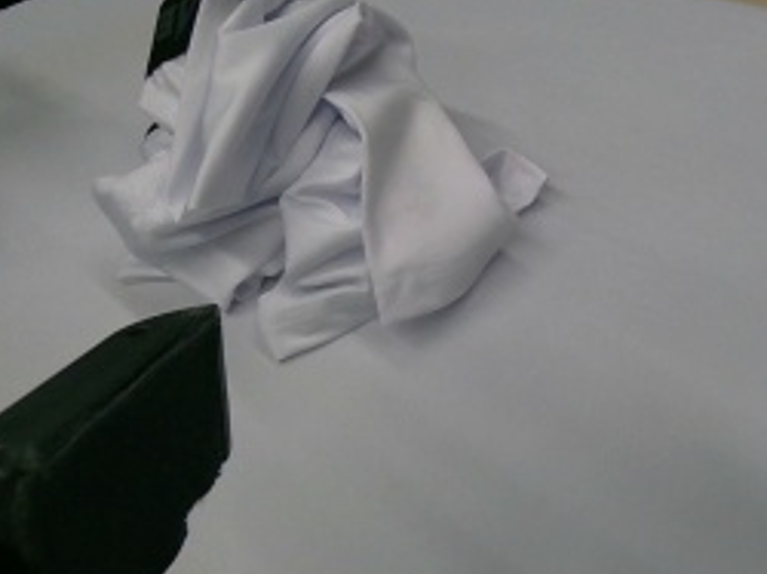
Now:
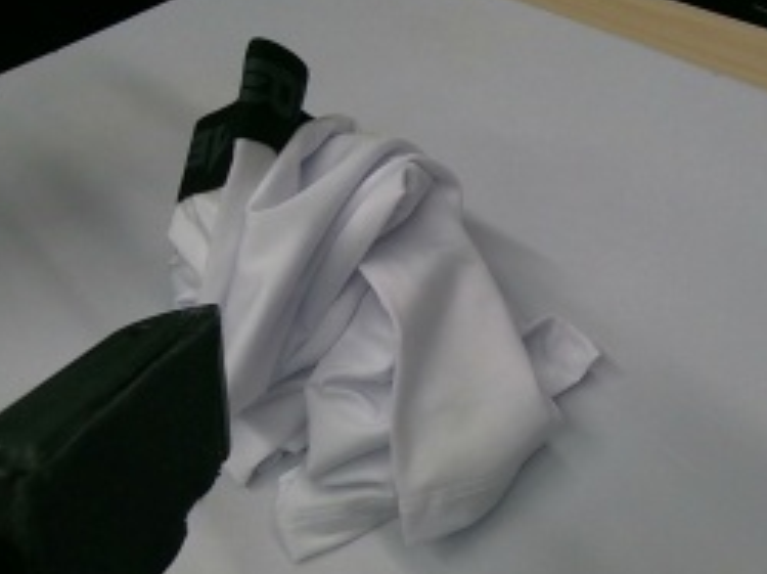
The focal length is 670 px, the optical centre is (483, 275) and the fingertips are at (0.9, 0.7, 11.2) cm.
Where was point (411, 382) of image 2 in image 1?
[378, 185]
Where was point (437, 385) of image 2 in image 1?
[402, 190]
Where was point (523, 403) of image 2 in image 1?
[481, 202]
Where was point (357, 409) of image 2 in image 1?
[330, 215]
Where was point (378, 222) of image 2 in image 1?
[339, 51]
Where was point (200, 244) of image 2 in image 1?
[172, 102]
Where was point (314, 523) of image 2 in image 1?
[295, 323]
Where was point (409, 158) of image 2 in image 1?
[364, 6]
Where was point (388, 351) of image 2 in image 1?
[355, 161]
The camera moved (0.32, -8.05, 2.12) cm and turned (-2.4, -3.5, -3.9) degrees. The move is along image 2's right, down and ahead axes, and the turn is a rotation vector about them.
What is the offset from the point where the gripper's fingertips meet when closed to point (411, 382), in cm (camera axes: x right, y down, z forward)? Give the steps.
In image 1: (378, 185)
Lens distortion: small
Without the rotation = (378, 185) rotated by (2.4, 3.5, 3.9) degrees = (426, 151)
Parallax in y = 151 - 382 = -231 px
Pixels from centre = 151 - 275 = -124 px
Depth = (focal length × move down - pixels from centre × move ahead) / parallax = (670 × (-8.05) - (-124) × 2.12) / (-231) = (-5393.5 - (-262.88)) / (-231) = -5130.62 / (-231) = 22.2 cm
Right of the camera = (x - centre x) × depth / focal length = (411 - 483) × 22.2 / 670 = -2.4 cm
Down from the camera = (y - centre y) × depth / focal length = (382 - 275) × 22.2 / 670 = 3.5 cm
Offset = (right, down, depth) - fingertips = (-2.4, 3.5, 22.2) - (0.9, 0.7, 11.2) = (-3.3, 2.8, 11.0) cm
If I closed now, would that point be between the fingertips? no
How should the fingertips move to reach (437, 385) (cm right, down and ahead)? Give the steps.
In image 1: (402, 190)
Lens distortion: small
Without the rotation = (402, 190) rotated by (2.4, 3.5, 3.9) degrees = (450, 158)
Parallax in y = 158 - 385 = -227 px
Pixels from centre = 158 - 275 = -117 px
Depth = (focal length × move down - pixels from centre × move ahead) / parallax = (670 × (-8.05) - (-117) × 2.12) / (-227) = (-5393.5 - (-248.04)) / (-227) = -5145.46 / (-227) = 22.7 cm
Right of the camera = (x - centre x) × depth / focal length = (437 - 483) × 22.7 / 670 = -1.6 cm
Down from the camera = (y - centre y) × depth / focal length = (385 - 275) × 22.7 / 670 = 3.7 cm
Offset = (right, down, depth) - fingertips = (-1.6, 3.7, 22.7) - (0.9, 0.7, 11.2) = (-2.5, 3.0, 11.5) cm
If I closed now, would that point be between the fingertips? no
